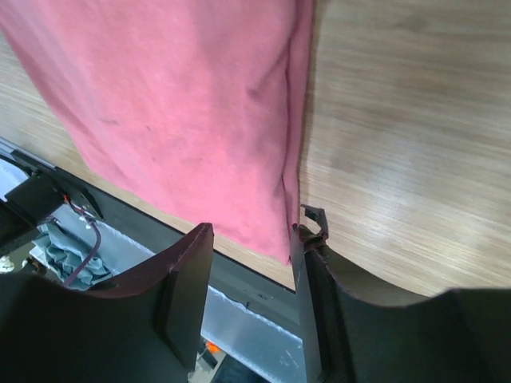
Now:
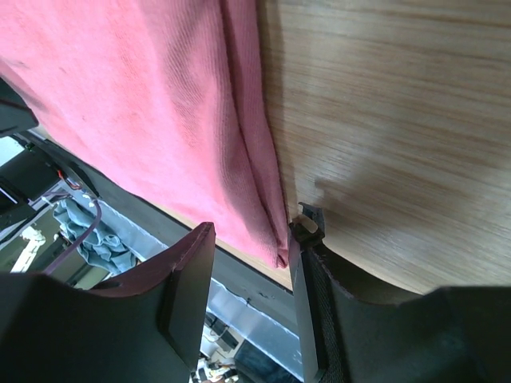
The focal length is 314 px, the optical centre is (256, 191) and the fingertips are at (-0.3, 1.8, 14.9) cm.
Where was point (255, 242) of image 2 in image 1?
[275, 245]
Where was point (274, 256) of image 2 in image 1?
[288, 256]
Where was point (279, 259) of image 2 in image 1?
[289, 260]
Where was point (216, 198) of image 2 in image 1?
[250, 214]
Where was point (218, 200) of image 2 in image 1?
[250, 215]
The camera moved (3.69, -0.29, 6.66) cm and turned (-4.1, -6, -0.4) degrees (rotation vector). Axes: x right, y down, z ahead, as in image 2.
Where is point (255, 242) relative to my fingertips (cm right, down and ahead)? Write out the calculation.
Match in image 1: (275, 245)
Lens distortion: small
With the camera's turn undone = (275, 245) rotated by (4.1, 6, 0.4) degrees = (308, 223)
Disparity in x = 308 - 255 = 53 px
Pixels from centre = 308 - 256 = 52 px
Depth = (focal length * move right - pixels from centre * move ahead) / disparity = (314 * 3.69 - 52 * 6.66) / 53 = (1158.66 - 346.32) / 53 = 812.34 / 53 = 15.3 cm
Right of the camera = (x - centre x) * depth / focal length = (255 - 256) * 15.3 / 314 = 0.0 cm
Down from the camera = (y - centre y) * depth / focal length = (242 - 191) * 15.3 / 314 = 2.5 cm
Offset = (right, down, depth) - fingertips = (0.0, 2.5, 15.3) - (-0.3, 1.8, 14.9) = (0.3, 0.7, 0.4) cm
Would closing now pinch that exact spot? yes
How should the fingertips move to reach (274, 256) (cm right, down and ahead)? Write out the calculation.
Match in image 1: (288, 256)
Lens distortion: small
With the camera's turn undone = (288, 256) rotated by (4.1, 6, 0.4) degrees = (321, 234)
Disparity in x = 321 - 274 = 47 px
Pixels from centre = 321 - 256 = 65 px
Depth = (focal length * move right - pixels from centre * move ahead) / disparity = (314 * 3.69 - 65 * 6.66) / 47 = (1158.66 - 432.9) / 47 = 725.76 / 47 = 15.4 cm
Right of the camera = (x - centre x) * depth / focal length = (274 - 256) * 15.4 / 314 = 0.9 cm
Down from the camera = (y - centre y) * depth / focal length = (256 - 191) * 15.4 / 314 = 3.2 cm
Offset = (right, down, depth) - fingertips = (0.9, 3.2, 15.4) - (-0.3, 1.8, 14.9) = (1.2, 1.4, 0.5) cm
Would closing now pinch that exact spot? maybe
